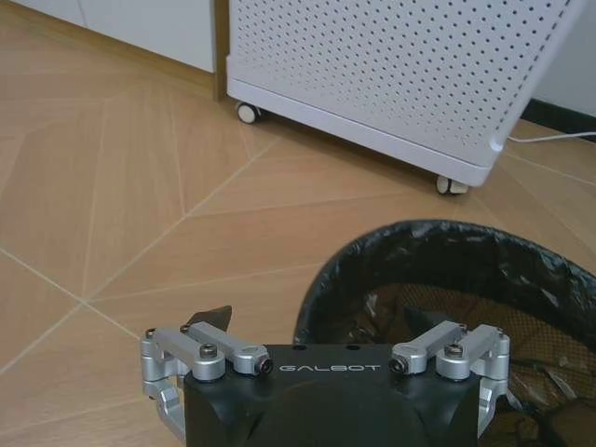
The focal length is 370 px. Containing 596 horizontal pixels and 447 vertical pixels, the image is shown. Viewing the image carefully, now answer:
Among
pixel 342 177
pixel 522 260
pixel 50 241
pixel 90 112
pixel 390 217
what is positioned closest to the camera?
pixel 522 260

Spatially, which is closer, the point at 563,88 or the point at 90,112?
the point at 90,112

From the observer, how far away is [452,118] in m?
0.62

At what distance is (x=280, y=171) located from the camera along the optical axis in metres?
0.72

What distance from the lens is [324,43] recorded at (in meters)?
0.64

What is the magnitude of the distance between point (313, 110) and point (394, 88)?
0.17 metres

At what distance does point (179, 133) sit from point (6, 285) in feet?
1.41

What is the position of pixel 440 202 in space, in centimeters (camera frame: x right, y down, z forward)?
(27.7, -5.4, 71.7)

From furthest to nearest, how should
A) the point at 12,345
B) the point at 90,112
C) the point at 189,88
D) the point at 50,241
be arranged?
the point at 189,88, the point at 90,112, the point at 50,241, the point at 12,345

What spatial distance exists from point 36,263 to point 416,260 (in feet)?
1.68

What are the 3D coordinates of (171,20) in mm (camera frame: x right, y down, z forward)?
(-280, -460, 792)

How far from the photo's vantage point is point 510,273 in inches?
11.03

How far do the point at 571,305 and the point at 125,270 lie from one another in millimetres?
513

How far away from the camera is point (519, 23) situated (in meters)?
0.50

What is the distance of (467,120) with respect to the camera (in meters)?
0.61

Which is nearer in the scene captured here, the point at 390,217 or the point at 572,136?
the point at 390,217

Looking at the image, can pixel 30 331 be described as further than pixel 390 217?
No

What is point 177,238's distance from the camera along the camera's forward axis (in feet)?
1.87

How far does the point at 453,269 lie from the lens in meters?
0.29

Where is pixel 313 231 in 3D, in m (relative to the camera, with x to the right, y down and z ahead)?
(0.023, 0.003, 0.620)

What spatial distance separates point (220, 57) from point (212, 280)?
53.8 cm

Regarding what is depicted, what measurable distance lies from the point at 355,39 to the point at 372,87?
84 millimetres

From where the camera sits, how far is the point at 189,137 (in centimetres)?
77.3
